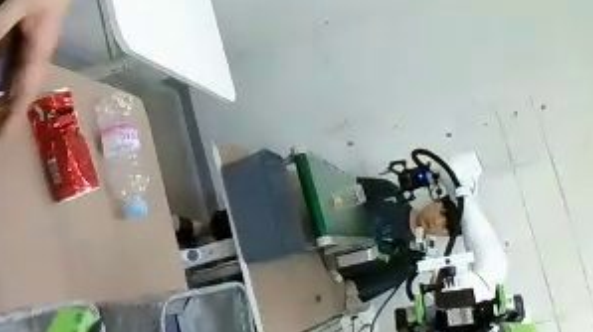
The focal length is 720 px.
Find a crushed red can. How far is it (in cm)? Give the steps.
Location: (52, 122)
Endpoints: (47, 93), (78, 196)
Span in pixels = √((78 - 47)² + (196 - 93)²) = 108 px
Physical span ≈ 12.4 cm
Depth = focal length × physical span / span in pixels = 720 × 12.4 / 108 = 82.7 cm
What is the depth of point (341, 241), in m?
2.278
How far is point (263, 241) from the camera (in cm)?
192.7
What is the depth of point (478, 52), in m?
3.627
